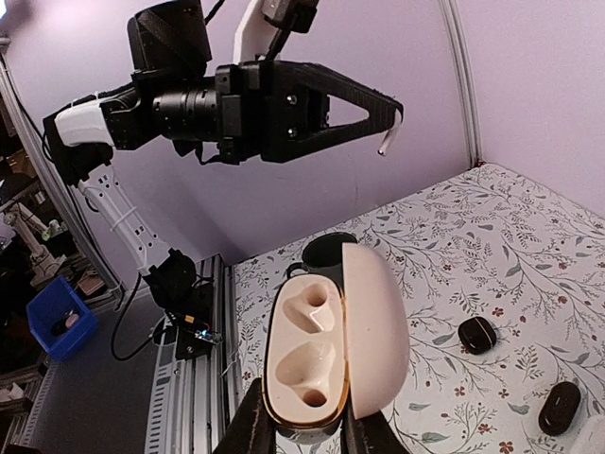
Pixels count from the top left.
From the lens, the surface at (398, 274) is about 0.53 m away.
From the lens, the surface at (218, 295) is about 0.63 m away.
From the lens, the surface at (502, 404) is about 0.28 m away.
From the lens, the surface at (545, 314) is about 0.35 m away.
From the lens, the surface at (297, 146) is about 0.20 m away.
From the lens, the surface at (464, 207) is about 0.62 m away.
